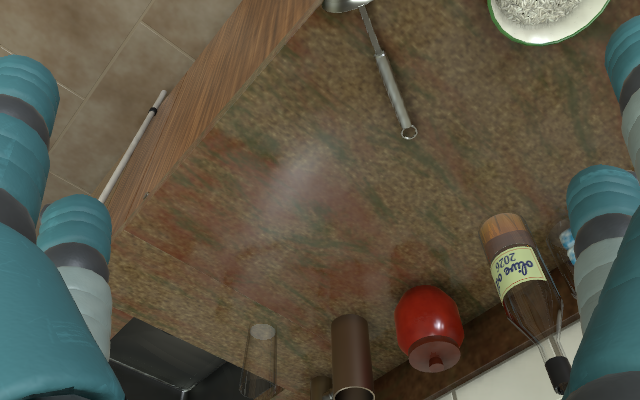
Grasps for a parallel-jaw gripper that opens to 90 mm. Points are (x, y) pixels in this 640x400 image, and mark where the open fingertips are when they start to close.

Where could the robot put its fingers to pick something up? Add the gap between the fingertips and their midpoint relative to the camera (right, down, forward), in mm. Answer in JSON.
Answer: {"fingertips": [[489, 281], [543, 262]], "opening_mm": 79, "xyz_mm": [277, 102, 770]}

